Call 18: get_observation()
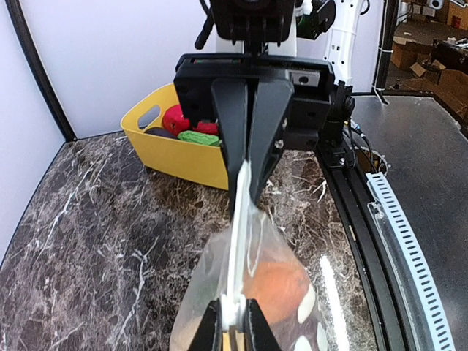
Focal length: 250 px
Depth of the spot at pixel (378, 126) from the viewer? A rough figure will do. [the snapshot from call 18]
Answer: 55 cm.
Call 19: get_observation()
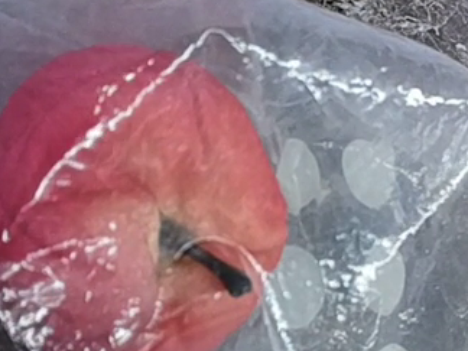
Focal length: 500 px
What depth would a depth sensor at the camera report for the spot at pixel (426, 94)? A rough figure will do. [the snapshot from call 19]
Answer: 25 cm.
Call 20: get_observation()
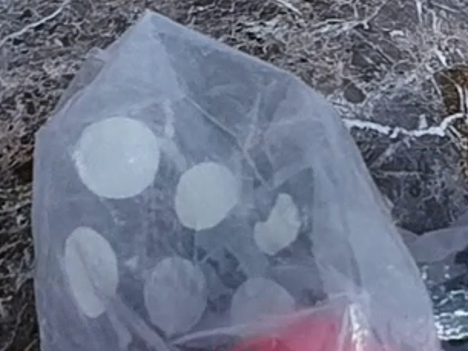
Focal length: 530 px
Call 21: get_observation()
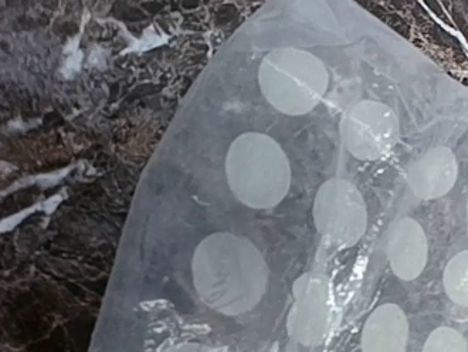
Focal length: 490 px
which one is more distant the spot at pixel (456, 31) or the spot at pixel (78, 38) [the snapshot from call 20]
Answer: The spot at pixel (456, 31).
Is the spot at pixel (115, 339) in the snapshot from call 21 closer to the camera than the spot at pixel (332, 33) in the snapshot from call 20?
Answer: Yes.
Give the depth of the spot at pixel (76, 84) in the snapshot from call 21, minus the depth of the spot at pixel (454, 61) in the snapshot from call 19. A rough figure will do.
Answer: -13 cm.
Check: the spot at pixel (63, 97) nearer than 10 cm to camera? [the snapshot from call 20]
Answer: No.
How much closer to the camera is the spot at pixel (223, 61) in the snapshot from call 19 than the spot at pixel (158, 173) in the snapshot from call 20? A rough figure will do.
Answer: 4 cm.
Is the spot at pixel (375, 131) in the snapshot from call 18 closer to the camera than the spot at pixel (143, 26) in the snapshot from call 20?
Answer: No.
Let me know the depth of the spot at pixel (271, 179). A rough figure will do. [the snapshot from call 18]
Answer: 47 cm.
